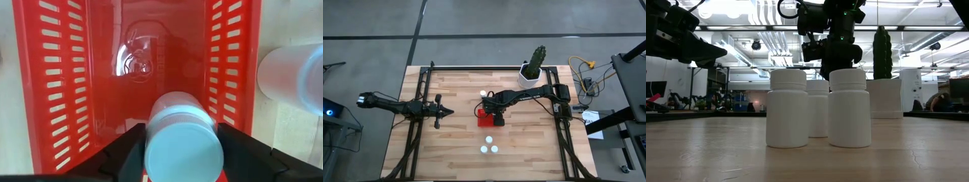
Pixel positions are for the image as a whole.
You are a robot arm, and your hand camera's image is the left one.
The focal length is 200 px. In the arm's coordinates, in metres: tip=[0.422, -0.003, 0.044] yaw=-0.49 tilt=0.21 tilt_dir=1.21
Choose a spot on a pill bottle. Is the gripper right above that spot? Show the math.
Pill bottle: at (182, 144)
Spot straight below the gripper: (186, 133)
Offset right in the picture ≈ -0.004 m
Offset up in the picture ≈ 0.003 m
Picture right, in the arm's axes = (cos(yaw), sin(yaw)) = (cos(-0.49), sin(-0.49)) = (0.882, -0.471)
Picture up, in the arm's axes = (-sin(yaw), cos(yaw)) = (0.471, 0.882)
Move = offset right · picture right + offset up · picture up = -0.004 · (0.882, -0.471) + 0.003 · (0.471, 0.882) = (-0.002, 0.005) m
Goal = tip + move = (0.422, -0.003) + (-0.002, 0.005) = (0.420, 0.002) m
Length of the move = √((-0.002)² + 0.005²) = 0.005 m
Lined up (within 0.02 m)? 0.005 < 0.02, so yes
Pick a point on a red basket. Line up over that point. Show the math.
Red basket: at (61, 81)
Spot straight below the gripper: (186, 133)
Offset right in the picture ≈ -0.075 m
Offset up in the picture ≈ 0.026 m
Picture right, in the arm's axes = (cos(yaw), sin(yaw)) = (cos(-0.49), sin(-0.49)) = (0.882, -0.471)
Picture up, in the arm's axes = (-sin(yaw), cos(yaw)) = (0.471, 0.882)
Move = offset right · picture right + offset up · picture up = -0.075 · (0.882, -0.471) + 0.026 · (0.471, 0.882) = (-0.054, 0.058) m
Goal = tip + move = (0.422, -0.003) + (-0.054, 0.058) = (0.368, 0.055) m
Length of the move = √((-0.054)² + 0.058²) = 0.079 m
Already lined up (within 0.02 m)? 0.079 ≥ 0.02, so no
